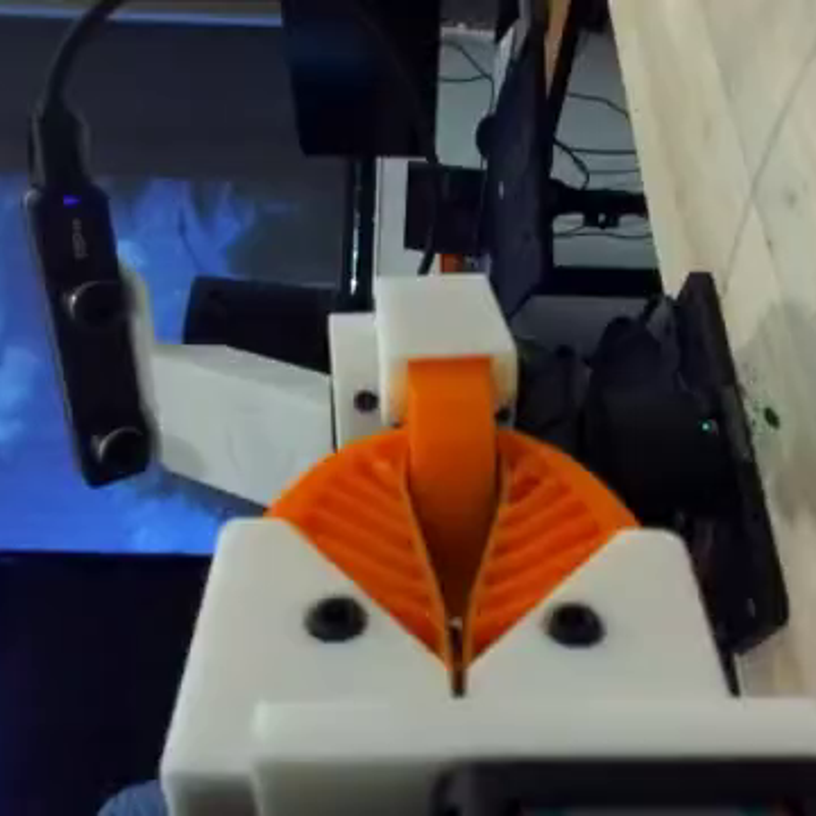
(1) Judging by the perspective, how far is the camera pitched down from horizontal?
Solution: Approximately 1°.
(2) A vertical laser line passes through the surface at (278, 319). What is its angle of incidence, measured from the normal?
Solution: Approximately 79°.
